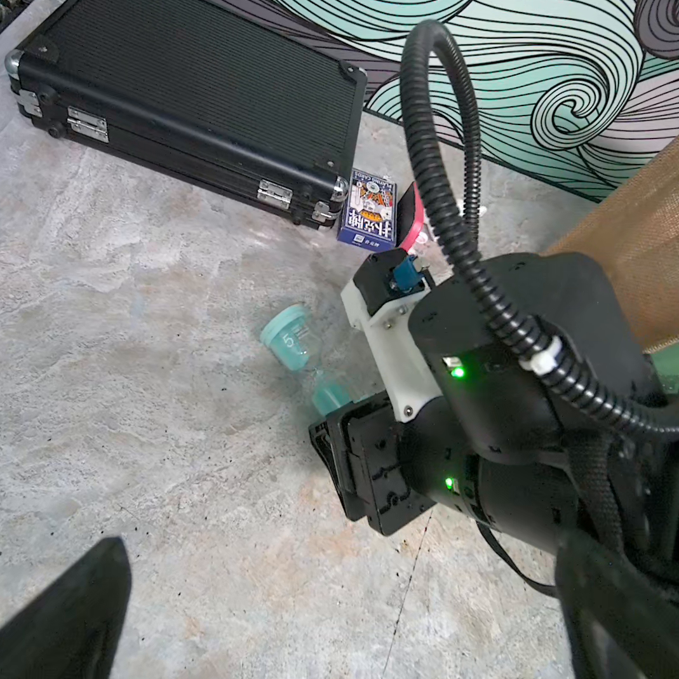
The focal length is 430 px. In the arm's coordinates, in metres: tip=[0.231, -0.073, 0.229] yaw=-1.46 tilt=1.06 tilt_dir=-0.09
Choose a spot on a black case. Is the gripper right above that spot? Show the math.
Black case: pixel (144, 73)
Spot straight below the gripper: (226, 578)
Gap right in the image ≈ -0.128 m
Gap up in the image ≈ 0.360 m
Image right, in the arm's axes = (cos(yaw), sin(yaw)) = (cos(-1.46), sin(-1.46)) = (0.111, -0.994)
Image up, in the arm's axes = (-sin(yaw), cos(yaw)) = (0.994, 0.111)
Move = gap right * image right + gap up * image up = -0.128 * (0.111, -0.994) + 0.360 * (0.994, 0.111) = (0.344, 0.167) m
New position = tip + move = (0.231, -0.073) + (0.344, 0.167) = (0.575, 0.094) m
Length of the move = sqrt(0.344^2 + 0.167^2) = 0.382 m
Lined up (within 0.02 m)? 0.382 >= 0.02, so no
